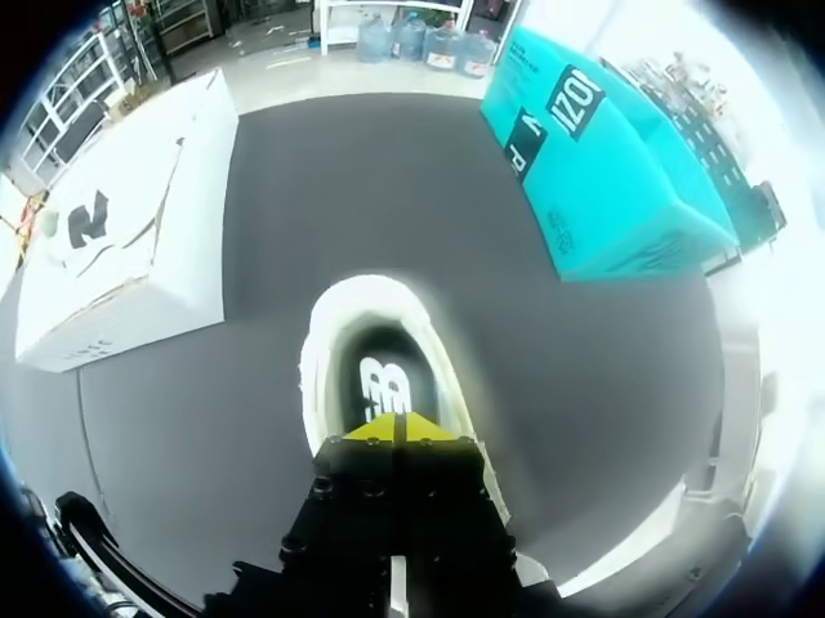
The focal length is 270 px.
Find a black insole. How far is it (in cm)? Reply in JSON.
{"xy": [384, 367], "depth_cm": 15.3}
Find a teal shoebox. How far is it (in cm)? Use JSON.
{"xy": [625, 202], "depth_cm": 14.1}
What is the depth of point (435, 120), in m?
0.285
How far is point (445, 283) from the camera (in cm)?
22.9
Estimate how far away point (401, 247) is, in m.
0.232
